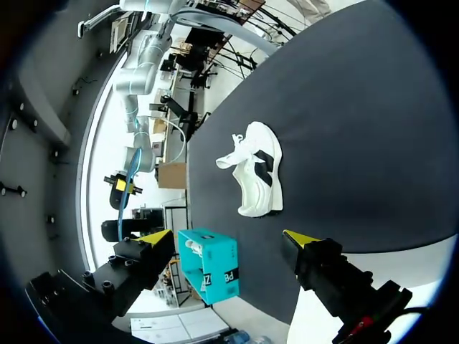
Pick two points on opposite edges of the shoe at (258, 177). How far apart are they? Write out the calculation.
Actual size ≈ 24.1 cm
Endpoints: (239, 134), (273, 209)
Size in the image = √((273 - 239)² + (209 - 134)²) = 82 px
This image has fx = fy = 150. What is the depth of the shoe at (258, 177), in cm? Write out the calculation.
Depth = focal length × actual size / size in the image = 150 × 24.1 / 82 = 44.1 cm
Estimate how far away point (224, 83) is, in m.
2.38
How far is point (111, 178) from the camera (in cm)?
35.7
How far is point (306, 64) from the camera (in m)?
0.32
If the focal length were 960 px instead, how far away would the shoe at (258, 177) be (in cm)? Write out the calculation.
Depth = focal length × actual size / size in the image = 960 × 24.1 / 82 = 282.1 cm
